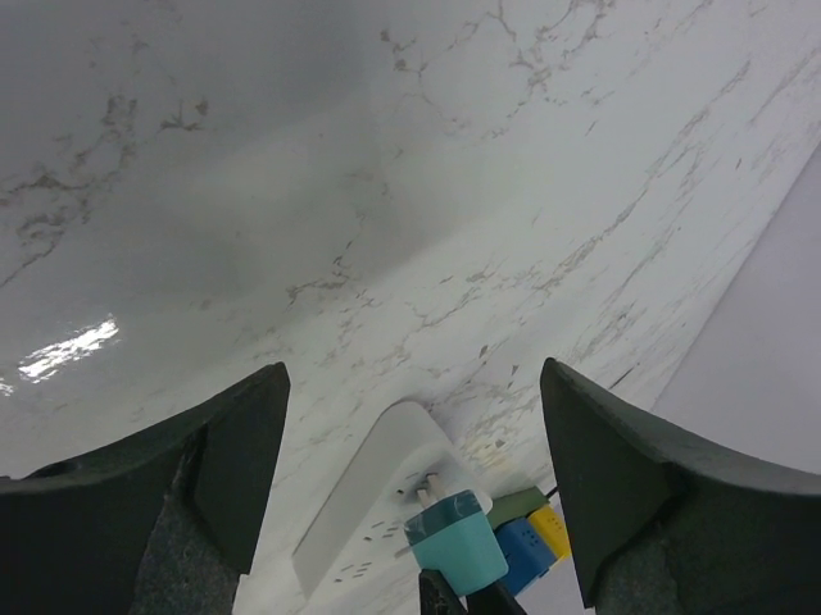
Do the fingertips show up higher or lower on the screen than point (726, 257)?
In the camera image, the fingertips appear lower than point (726, 257).
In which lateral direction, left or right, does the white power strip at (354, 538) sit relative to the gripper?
It's left for the white power strip at (354, 538).
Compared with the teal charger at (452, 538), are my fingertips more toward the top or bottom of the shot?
The fingertips are nearer the top of the shot than the teal charger at (452, 538).
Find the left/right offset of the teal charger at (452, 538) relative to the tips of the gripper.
Something like 2 cm right.
